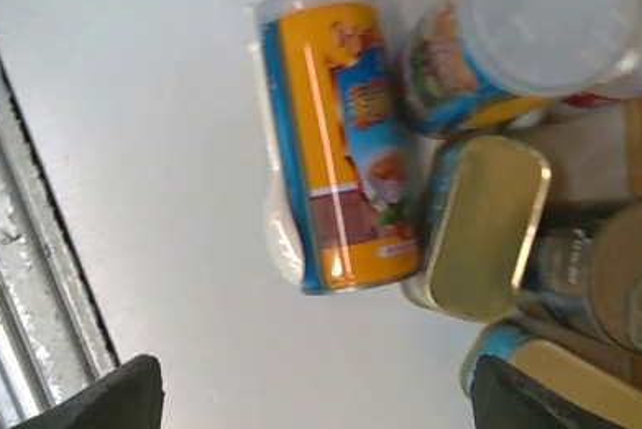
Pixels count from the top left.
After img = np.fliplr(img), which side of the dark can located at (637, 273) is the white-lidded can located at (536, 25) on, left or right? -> right
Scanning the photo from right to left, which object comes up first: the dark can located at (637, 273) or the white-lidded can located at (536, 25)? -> the dark can
